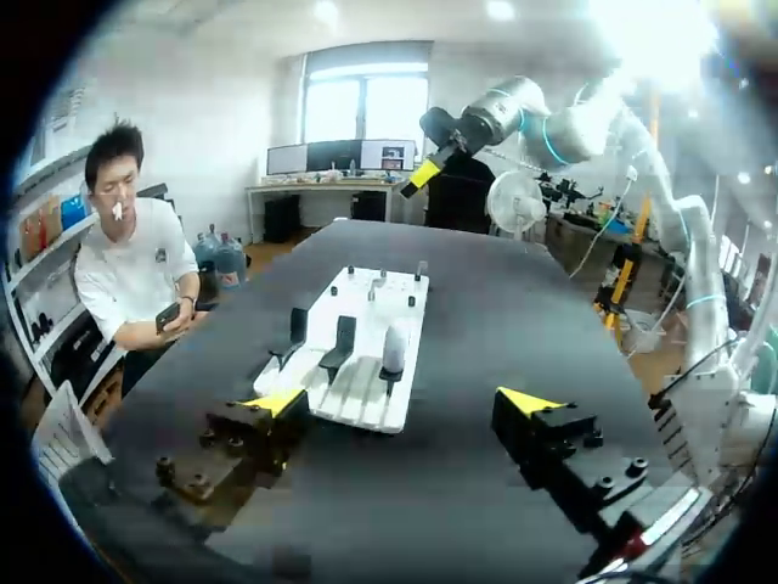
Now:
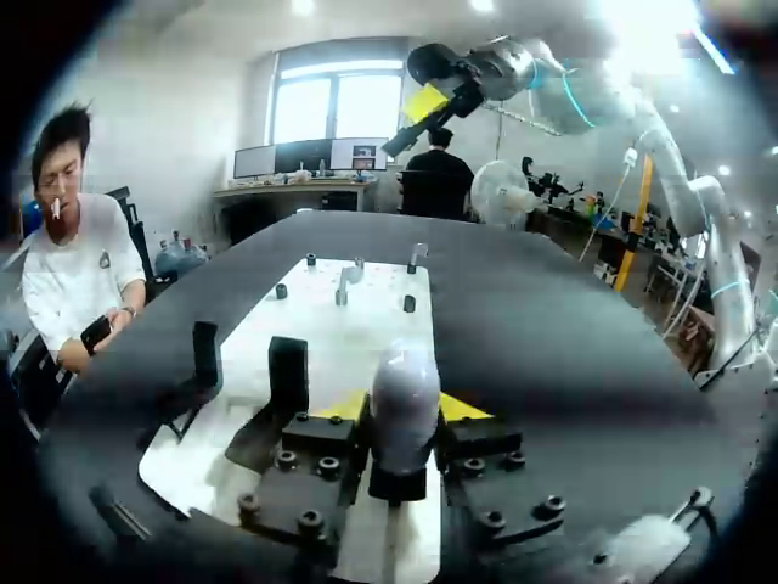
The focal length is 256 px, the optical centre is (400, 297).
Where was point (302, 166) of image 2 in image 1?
[333, 165]
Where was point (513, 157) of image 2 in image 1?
hidden
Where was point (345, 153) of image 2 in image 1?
[375, 154]
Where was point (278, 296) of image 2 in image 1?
[332, 294]
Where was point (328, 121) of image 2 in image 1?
[358, 121]
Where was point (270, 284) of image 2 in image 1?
[324, 285]
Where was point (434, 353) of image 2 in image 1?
[421, 327]
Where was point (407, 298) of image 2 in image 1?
[410, 298]
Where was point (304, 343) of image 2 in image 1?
[355, 319]
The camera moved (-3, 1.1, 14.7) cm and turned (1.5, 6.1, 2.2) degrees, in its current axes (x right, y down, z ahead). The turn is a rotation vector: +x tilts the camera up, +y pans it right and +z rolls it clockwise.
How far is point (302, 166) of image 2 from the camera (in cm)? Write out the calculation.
In image 1: (333, 165)
Lens distortion: too large to triangulate
Estimated depth ~ 220.7 cm
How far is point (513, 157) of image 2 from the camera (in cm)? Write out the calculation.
In image 1: hidden, so can't triangulate
Estimated depth ~ 231.3 cm
